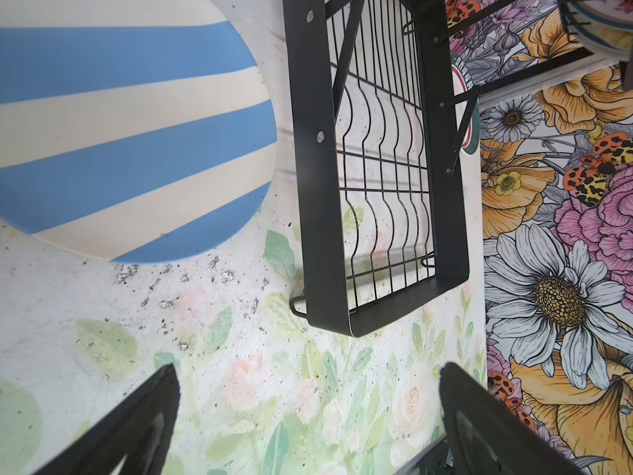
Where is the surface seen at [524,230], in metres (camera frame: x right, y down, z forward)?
(0.526, -0.019, 0.686)

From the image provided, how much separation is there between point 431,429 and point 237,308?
41.0cm

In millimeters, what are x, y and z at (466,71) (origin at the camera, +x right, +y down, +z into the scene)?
(333, -346, 590)

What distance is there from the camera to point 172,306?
0.630 ft

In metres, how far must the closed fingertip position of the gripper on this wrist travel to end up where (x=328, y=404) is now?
0.231

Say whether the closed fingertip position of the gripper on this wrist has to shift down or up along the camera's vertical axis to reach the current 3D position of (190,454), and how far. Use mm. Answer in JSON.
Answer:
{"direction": "down", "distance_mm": 99}

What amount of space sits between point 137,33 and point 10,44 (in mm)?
68

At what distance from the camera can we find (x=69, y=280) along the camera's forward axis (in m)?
0.155

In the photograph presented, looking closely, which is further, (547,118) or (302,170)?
(547,118)

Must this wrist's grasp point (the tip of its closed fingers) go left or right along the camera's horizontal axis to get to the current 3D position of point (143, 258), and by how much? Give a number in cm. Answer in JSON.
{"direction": "left", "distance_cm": 11.0}

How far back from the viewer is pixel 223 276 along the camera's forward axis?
0.218m

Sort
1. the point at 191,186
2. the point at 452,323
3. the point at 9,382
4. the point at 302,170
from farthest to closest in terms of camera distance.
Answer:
the point at 452,323 > the point at 302,170 > the point at 191,186 > the point at 9,382

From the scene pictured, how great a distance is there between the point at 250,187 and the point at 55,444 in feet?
0.633

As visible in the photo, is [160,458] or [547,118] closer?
[160,458]

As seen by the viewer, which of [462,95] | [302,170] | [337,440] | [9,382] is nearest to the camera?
[9,382]

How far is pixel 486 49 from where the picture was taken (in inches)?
24.52

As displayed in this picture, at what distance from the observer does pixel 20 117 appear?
14.2cm

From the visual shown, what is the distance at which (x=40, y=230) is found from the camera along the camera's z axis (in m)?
0.141

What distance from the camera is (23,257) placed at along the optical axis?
14.3 centimetres

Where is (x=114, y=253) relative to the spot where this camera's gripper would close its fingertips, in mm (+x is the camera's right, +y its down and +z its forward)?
(-125, -38, 72)

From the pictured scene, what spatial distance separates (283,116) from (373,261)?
0.200 metres

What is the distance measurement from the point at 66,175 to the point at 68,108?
0.039 meters

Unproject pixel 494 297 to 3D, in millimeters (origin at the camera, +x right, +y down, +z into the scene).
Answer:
(471, 146, 721)

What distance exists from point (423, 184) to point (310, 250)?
0.271 metres

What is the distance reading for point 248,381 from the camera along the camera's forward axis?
230 mm

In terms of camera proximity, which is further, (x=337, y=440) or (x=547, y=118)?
(x=547, y=118)

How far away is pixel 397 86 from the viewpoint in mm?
391
